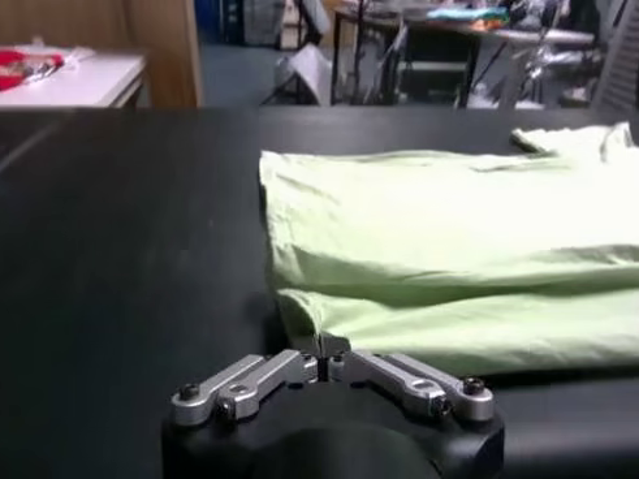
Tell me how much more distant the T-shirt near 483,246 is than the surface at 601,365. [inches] 3.1
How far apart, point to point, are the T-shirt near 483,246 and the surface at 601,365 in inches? 4.5
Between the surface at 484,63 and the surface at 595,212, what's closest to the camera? surface at 595,212
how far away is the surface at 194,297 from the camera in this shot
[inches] 11.4
